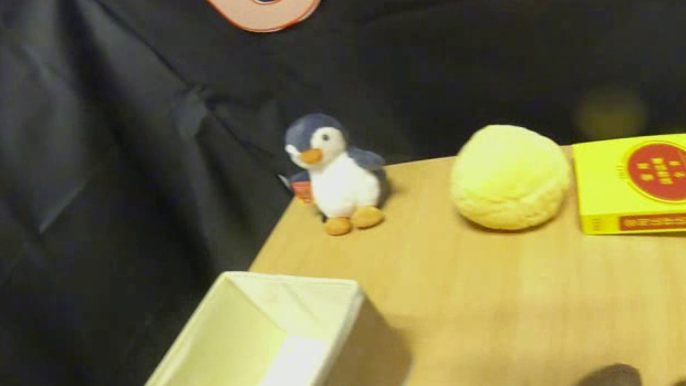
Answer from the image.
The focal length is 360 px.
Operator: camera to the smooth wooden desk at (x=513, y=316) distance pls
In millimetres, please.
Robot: 372
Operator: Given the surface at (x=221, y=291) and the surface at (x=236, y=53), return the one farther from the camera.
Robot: surface at (x=236, y=53)
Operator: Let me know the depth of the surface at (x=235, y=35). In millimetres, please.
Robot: 810
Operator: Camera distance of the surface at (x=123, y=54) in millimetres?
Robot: 874
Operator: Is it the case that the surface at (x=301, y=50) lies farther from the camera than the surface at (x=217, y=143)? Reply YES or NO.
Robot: NO
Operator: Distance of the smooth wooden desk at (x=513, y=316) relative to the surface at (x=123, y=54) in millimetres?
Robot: 1171
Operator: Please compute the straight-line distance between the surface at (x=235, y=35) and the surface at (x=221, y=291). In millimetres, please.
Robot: 738
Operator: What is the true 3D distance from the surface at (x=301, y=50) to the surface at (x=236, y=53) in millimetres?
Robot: 201
